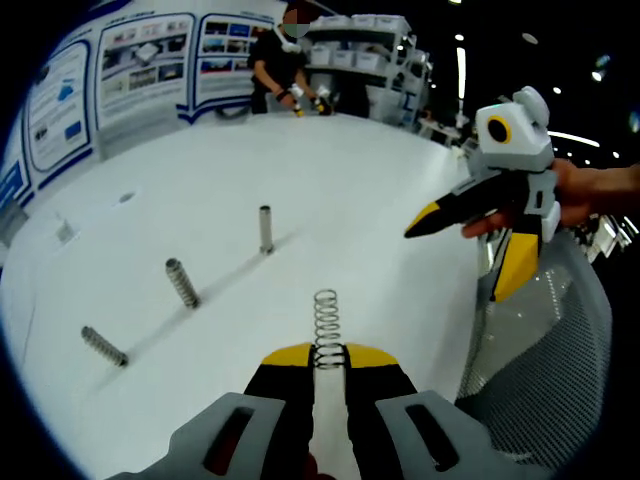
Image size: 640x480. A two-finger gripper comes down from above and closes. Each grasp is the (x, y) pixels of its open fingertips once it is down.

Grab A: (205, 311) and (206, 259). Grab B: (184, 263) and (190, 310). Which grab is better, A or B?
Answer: B

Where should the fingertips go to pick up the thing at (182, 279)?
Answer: [[181, 314], [185, 262]]

